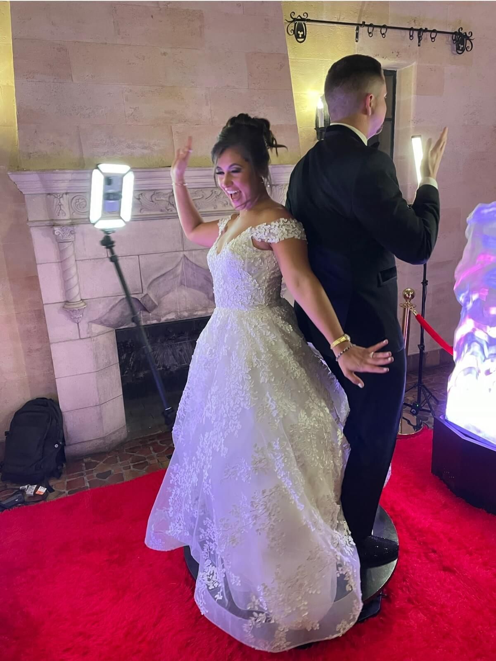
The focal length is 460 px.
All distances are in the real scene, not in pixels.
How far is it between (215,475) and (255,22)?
9.81 ft

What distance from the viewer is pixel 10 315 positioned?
306 cm

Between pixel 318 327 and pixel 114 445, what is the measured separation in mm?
2297

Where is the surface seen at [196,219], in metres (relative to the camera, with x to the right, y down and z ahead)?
(-0.23, -0.50, 2.07)

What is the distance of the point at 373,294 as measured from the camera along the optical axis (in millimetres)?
1513

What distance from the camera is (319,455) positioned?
1.62 metres

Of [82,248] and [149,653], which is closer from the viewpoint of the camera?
[149,653]

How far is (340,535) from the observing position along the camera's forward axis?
5.28ft

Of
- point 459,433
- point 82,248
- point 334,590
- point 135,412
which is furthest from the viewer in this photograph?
point 135,412

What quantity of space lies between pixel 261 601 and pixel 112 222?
1.94m

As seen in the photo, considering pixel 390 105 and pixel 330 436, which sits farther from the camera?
pixel 390 105

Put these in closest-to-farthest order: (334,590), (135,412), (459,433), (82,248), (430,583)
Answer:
(334,590) < (430,583) < (459,433) < (82,248) < (135,412)

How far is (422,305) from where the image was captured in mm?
3447

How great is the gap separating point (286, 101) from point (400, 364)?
242 cm

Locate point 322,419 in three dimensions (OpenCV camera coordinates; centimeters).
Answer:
(27, 32, 164)

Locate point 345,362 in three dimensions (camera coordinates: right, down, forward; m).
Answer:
(0.30, 0.10, 1.40)

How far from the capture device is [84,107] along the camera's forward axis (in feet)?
9.18

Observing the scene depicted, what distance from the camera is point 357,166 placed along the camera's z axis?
1.37 m

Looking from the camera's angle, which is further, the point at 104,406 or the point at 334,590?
the point at 104,406

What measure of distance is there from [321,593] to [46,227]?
2.48 m

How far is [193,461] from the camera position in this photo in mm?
1819

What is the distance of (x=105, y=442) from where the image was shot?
323 cm

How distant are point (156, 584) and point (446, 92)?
4.27 m
